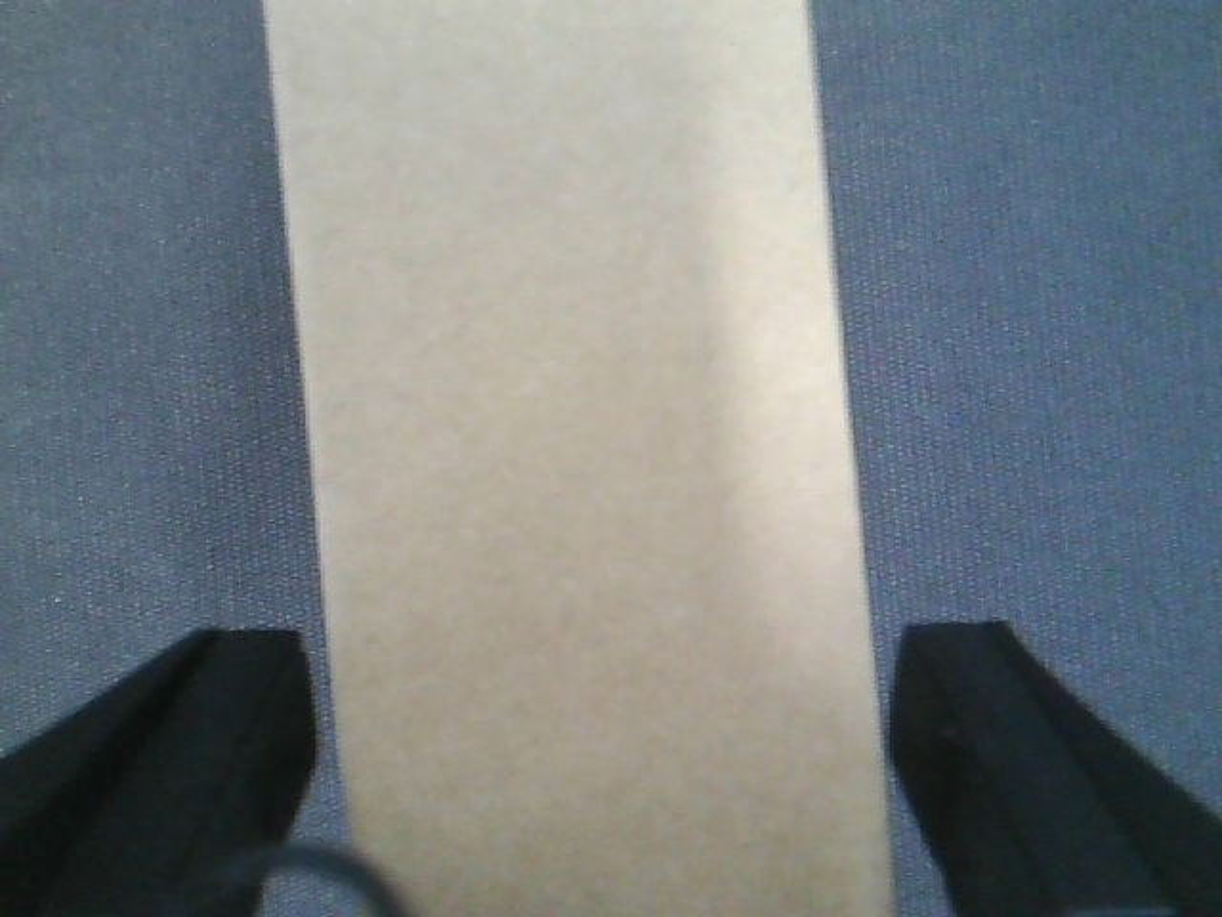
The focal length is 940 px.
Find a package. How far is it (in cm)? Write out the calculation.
Position in the image: (573, 383)
Edges: (314, 484), (850, 431)
Apparent span = sqrt((850 - 314)^2 + (484 - 431)^2) = 539 px
Real span ≈ 5.6 cm
Depth = focal length * real span / apparent span = 940 * 5.6 / 539 = 9.8 cm
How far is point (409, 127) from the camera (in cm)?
10.0
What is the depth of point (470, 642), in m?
0.096
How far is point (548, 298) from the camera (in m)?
0.098
